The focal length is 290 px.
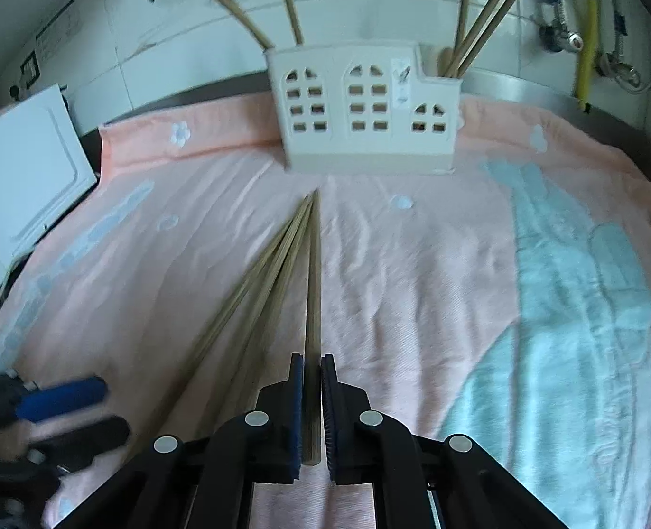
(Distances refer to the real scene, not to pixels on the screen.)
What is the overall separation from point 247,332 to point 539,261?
0.22 metres

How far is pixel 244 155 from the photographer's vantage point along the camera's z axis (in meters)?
0.38

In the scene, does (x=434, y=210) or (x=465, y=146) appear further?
(x=465, y=146)

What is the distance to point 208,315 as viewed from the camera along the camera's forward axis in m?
0.18

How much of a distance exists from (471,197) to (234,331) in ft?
0.79

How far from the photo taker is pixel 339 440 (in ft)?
0.23

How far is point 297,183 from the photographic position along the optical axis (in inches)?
11.60

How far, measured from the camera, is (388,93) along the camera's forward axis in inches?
9.52

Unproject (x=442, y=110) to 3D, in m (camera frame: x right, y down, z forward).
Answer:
(0.120, -0.157, 0.249)

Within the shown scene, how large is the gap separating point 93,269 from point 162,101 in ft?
1.12

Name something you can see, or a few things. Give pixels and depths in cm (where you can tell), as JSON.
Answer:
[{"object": "yellow hose", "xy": [589, 38]}, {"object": "towel", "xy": [404, 275], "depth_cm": 18.5}, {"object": "white appliance", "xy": [15, 190]}, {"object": "white house-shaped utensil holder", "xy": [366, 109], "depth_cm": 25.7}]

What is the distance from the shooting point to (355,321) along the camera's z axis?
16.2 cm

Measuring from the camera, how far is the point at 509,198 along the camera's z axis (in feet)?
0.83

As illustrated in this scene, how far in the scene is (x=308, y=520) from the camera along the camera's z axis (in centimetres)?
8.6

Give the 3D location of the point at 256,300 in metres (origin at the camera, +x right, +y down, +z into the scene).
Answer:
(-0.043, 0.023, 0.181)

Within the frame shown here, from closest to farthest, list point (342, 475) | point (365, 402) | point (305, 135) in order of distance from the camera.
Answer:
point (342, 475) → point (365, 402) → point (305, 135)

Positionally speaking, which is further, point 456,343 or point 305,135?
point 305,135

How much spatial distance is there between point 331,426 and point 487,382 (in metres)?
0.10
